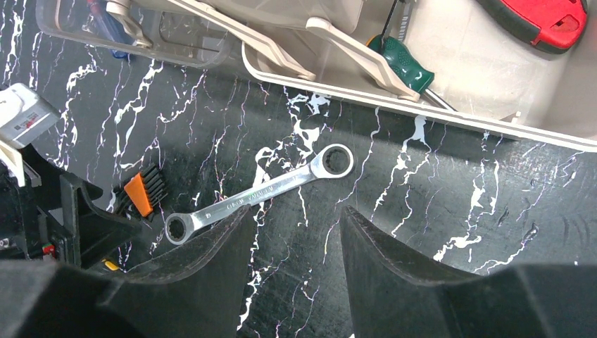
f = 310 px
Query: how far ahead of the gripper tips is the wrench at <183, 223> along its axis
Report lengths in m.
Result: I'd say 0.099 metres.
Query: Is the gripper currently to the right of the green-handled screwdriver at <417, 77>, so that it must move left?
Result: no
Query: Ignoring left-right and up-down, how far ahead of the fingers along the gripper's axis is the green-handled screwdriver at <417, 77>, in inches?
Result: 4.9 inches ahead.
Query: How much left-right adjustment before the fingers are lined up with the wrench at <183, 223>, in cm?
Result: From here, 12.9 centimetres left.
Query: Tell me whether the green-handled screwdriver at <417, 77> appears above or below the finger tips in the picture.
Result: The green-handled screwdriver at <417, 77> appears above the finger tips in the picture.
